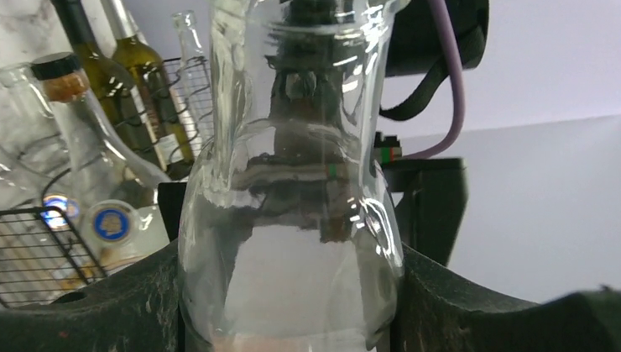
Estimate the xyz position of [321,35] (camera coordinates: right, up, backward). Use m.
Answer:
(0.002, 0.030, -0.078)

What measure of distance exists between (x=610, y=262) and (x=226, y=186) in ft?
2.210

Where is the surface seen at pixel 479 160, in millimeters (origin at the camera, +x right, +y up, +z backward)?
(340, 30, -734)

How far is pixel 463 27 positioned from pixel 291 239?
16.9 cm

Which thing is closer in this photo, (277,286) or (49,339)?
(49,339)

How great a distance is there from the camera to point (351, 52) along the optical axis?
0.081 m

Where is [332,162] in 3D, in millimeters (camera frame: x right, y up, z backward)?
(5, 3, -86)

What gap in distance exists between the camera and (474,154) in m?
0.749

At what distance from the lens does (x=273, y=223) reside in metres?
0.085

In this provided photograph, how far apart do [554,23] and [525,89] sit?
0.132m

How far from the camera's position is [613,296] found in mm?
35

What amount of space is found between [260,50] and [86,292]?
0.212 feet

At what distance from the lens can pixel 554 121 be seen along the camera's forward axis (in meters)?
0.789

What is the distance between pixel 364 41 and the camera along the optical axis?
0.082 metres

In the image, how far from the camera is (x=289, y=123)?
0.085 m

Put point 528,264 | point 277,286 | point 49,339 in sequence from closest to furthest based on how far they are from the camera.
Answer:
point 49,339, point 277,286, point 528,264

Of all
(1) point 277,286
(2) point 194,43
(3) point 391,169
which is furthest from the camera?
(2) point 194,43

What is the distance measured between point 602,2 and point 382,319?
31.21 inches

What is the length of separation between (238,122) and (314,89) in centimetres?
2.0

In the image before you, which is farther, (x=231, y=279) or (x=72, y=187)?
(x=72, y=187)

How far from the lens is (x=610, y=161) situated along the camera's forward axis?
69.0 centimetres

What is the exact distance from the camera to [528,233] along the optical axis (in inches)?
23.63
